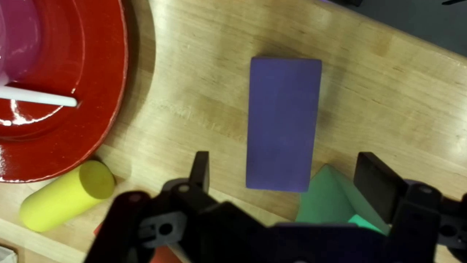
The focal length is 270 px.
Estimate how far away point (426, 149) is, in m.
0.215
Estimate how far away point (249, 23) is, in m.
0.204
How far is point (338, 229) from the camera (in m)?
0.093
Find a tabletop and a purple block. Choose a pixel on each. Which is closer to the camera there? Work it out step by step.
Tabletop: at (200, 84), depth ≈ 22.1 cm
Purple block: at (282, 124), depth ≈ 14.5 cm
Depths: 14.5 < 22.1
Closer to the camera: purple block
